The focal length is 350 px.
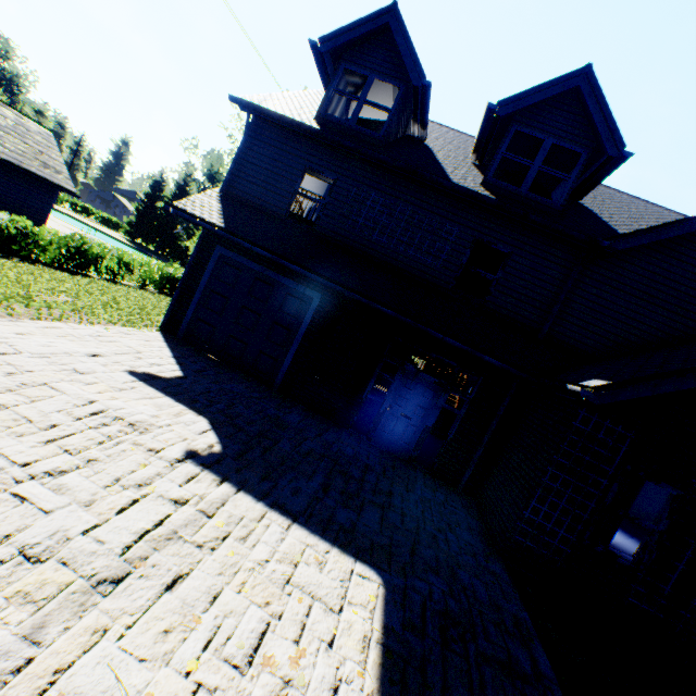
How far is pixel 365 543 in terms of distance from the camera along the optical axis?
490 cm

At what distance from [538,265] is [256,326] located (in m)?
7.64

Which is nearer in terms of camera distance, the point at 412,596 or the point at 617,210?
the point at 412,596

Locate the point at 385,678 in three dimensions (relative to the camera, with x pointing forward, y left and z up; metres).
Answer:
(3.24, -0.35, -3.07)

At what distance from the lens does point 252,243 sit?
28.3 ft

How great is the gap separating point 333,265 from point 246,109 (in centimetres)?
543

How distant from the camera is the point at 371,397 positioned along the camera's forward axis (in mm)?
15758

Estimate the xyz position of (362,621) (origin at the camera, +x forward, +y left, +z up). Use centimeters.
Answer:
(368, -16, -289)

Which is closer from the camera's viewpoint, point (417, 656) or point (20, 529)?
point (20, 529)

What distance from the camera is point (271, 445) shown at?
6457 millimetres

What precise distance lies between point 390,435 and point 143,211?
2366 inches

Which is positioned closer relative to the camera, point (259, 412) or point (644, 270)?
point (259, 412)

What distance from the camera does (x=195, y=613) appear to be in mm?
3039

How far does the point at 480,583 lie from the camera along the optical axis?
208 inches

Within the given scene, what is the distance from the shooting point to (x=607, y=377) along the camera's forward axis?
600 centimetres

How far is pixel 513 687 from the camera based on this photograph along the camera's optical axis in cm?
373

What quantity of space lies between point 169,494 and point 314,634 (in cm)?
222

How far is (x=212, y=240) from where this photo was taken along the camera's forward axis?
10164mm

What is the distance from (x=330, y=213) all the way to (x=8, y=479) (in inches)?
331

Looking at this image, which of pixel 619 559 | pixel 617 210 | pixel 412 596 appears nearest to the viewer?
pixel 412 596

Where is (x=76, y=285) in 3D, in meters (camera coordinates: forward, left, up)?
(12.28, 9.58, 2.21)

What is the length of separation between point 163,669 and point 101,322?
27.0 ft

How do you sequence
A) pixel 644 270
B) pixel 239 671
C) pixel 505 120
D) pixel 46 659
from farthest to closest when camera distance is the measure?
pixel 505 120, pixel 644 270, pixel 239 671, pixel 46 659
